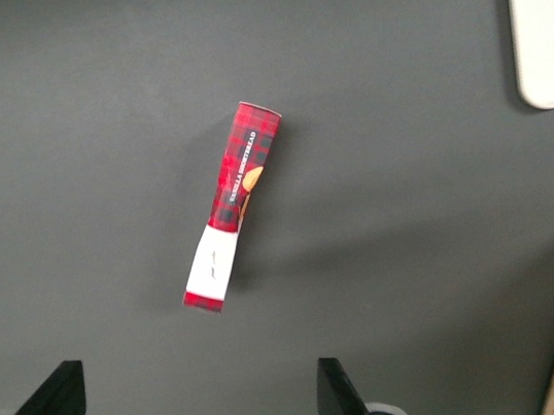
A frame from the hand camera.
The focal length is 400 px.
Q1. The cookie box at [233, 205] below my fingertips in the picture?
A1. no

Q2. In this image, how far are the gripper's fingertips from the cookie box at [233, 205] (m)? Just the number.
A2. 0.227

